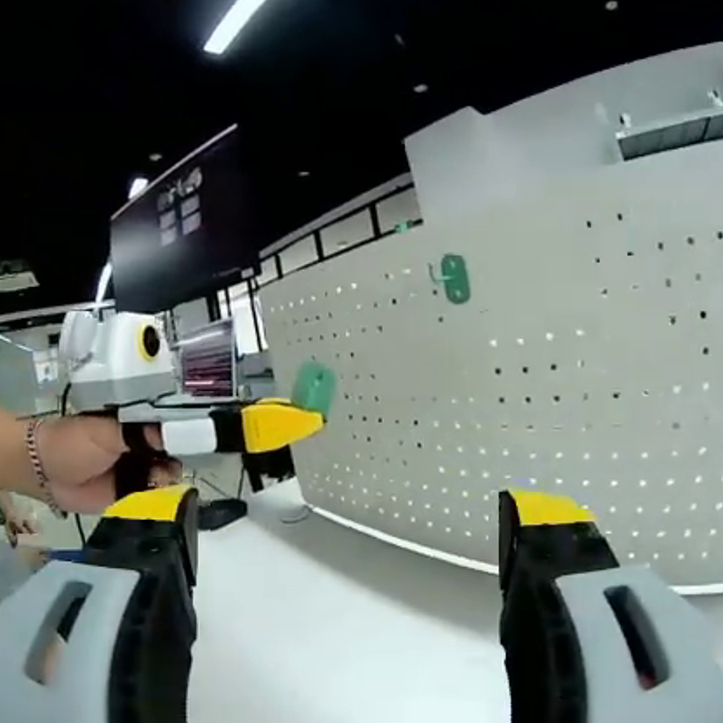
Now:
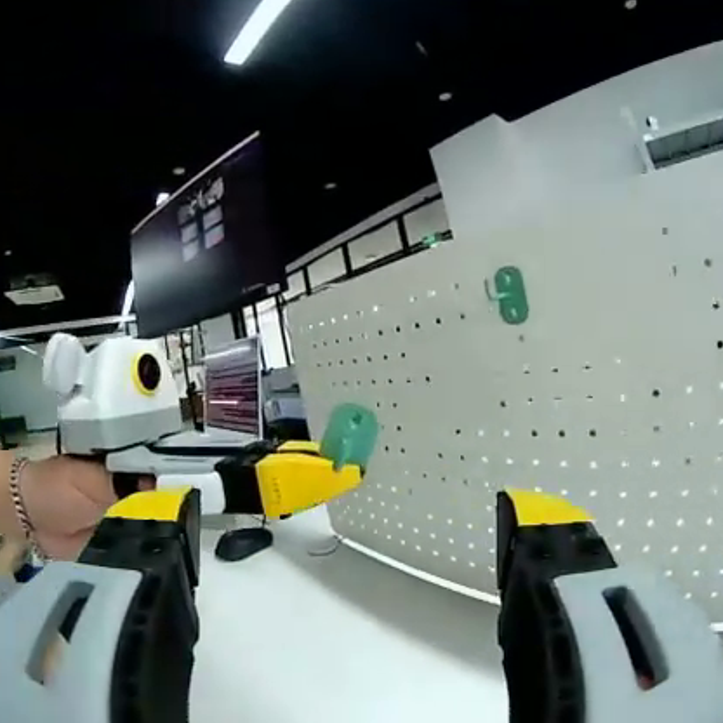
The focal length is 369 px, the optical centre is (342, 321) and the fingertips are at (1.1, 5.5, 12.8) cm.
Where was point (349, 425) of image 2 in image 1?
[313, 382]
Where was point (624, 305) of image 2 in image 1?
[559, 288]
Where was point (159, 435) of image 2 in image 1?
[157, 395]
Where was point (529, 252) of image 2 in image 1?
[474, 241]
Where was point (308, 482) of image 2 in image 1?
[281, 425]
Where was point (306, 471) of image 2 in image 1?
[280, 417]
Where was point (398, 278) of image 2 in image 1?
[359, 264]
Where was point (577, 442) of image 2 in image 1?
[522, 408]
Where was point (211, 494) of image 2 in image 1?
[204, 436]
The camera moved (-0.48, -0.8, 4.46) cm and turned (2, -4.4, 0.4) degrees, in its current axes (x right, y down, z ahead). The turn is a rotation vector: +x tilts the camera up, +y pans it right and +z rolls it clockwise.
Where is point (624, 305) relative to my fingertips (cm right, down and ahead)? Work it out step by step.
In image 1: (559, 288)
Lens distortion: too large to triangulate
Depth ~ 19.2 cm
Right of the camera ~ 18.7 cm
Down from the camera ~ -1.1 cm
Offset = (right, down, depth) - fingertips = (18.7, -1.1, 19.2) - (1.1, 5.5, 12.8) = (17.6, -6.6, 6.4) cm
Is that point where the fingertips would close? no
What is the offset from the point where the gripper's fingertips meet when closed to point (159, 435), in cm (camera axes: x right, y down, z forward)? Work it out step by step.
In image 1: (157, 395)
Lens distortion: too large to triangulate
Depth ~ 19.9 cm
Right of the camera ~ -11.3 cm
Down from the camera ~ 7.0 cm
Offset = (right, down, depth) - fingertips = (-11.3, 7.0, 19.9) - (1.1, 5.5, 12.8) = (-12.4, 1.5, 7.1) cm
Is that point where the fingertips would close? no
